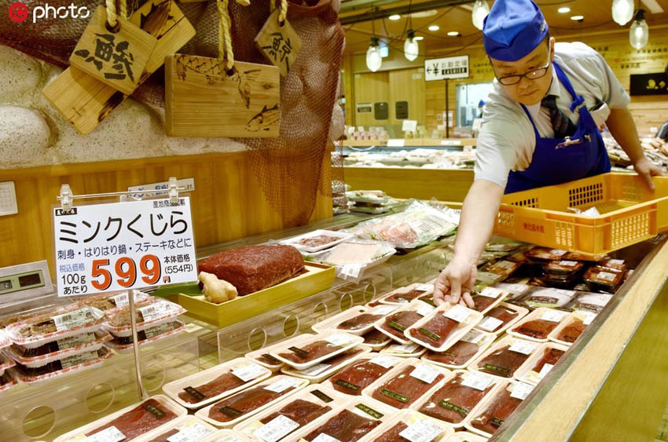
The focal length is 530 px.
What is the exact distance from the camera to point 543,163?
2.44 meters

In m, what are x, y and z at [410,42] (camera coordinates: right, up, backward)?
(1.13, 2.64, -7.90)

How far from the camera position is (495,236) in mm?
2738

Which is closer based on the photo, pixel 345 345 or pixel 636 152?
pixel 345 345

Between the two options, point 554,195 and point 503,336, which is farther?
point 554,195

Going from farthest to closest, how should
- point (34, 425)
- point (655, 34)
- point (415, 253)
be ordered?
point (655, 34)
point (415, 253)
point (34, 425)

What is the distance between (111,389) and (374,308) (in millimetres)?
900

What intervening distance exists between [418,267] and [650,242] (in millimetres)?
978

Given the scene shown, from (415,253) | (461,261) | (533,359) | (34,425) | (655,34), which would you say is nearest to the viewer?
(34,425)

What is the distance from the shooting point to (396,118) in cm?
1426

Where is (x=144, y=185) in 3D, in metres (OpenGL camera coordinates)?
(-0.80, 0.15, -2.24)

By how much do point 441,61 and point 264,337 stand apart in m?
6.72

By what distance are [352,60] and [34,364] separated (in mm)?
13792

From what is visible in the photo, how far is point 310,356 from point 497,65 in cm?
129

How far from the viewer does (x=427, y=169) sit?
229 inches

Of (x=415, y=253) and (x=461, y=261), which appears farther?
(x=415, y=253)

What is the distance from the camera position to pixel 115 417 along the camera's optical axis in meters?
1.25

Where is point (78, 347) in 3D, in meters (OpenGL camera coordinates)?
(-0.65, -0.32, -1.36)

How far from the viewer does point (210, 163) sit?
247 centimetres

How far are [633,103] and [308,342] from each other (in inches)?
446

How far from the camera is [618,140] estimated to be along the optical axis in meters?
2.75

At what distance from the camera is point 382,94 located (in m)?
14.4

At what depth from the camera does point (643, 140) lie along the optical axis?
228 inches
